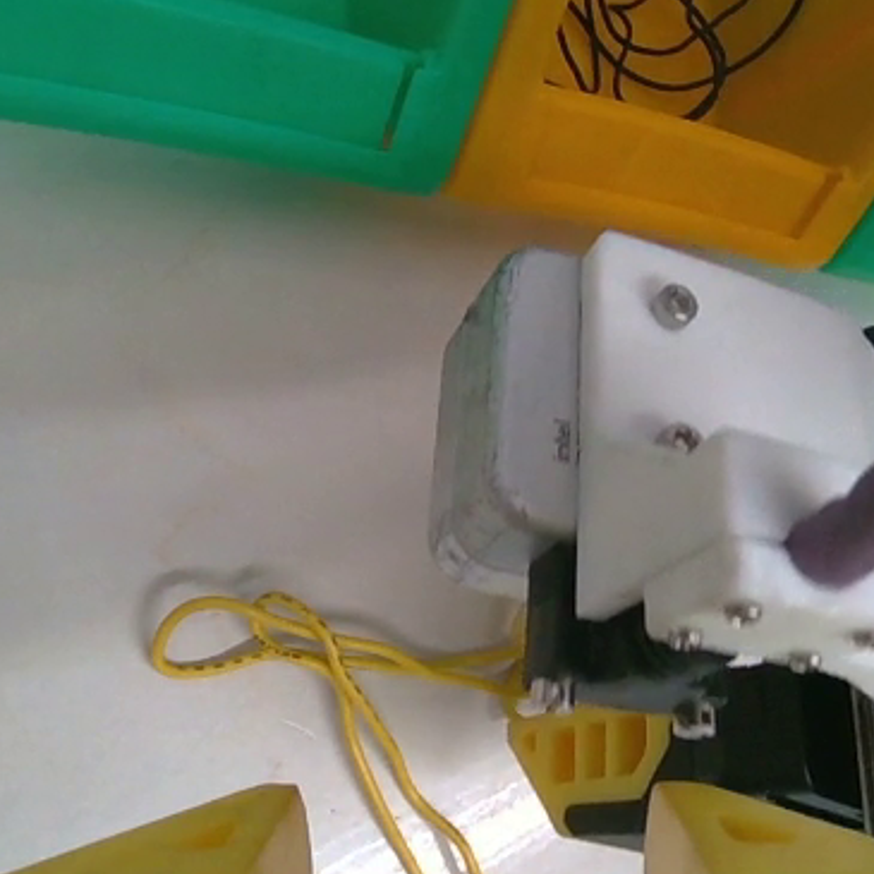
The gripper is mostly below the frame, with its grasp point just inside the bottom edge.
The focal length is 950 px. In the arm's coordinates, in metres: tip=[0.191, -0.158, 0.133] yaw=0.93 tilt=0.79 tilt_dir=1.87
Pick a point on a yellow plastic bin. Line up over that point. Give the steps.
Yellow plastic bin: pixel (772, 178)
Where the gripper would land: (185, 732)
Gap right in the picture ≈ 0.129 m
Gap up in the picture ≈ 0.133 m
Picture right, in the arm's axes = (cos(yaw), sin(yaw)) = (cos(0.93), sin(0.93)) = (0.598, 0.802)
Picture up, in the arm's axes = (-sin(yaw), cos(yaw)) = (-0.802, 0.598)
Move = gap right × picture right + gap up × picture up = 0.129 × (0.598, 0.802) + 0.133 × (-0.802, 0.598) = (-0.030, 0.183) m
Target = tip + move = (0.191, -0.158) + (-0.030, 0.183) = (0.161, 0.025) m
Distance to move = √((-0.030)² + 0.183²) = 0.185 m
Lined up before moving (within 0.02 m)? 0.185 ≥ 0.02, so no
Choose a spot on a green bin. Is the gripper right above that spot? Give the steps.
Green bin: pixel (298, 39)
Where the gripper would land: (185, 732)
Gap right in the picture ≈ 0.004 m
Gap up in the picture ≈ 0.130 m
Picture right, in the arm's axes = (cos(yaw), sin(yaw)) = (cos(0.93), sin(0.93)) = (0.598, 0.802)
Picture up, in the arm's axes = (-sin(yaw), cos(yaw)) = (-0.802, 0.598)
Move = gap right × picture right + gap up × picture up = 0.004 × (0.598, 0.802) + 0.130 × (-0.802, 0.598) = (-0.102, 0.081) m
Target = tip + move = (0.191, -0.158) + (-0.102, 0.081) = (0.089, -0.077) m
Distance to move = √((-0.102)² + 0.081²) = 0.130 m
Lined up (within 0.02 m)? 0.130 ≥ 0.02, so no
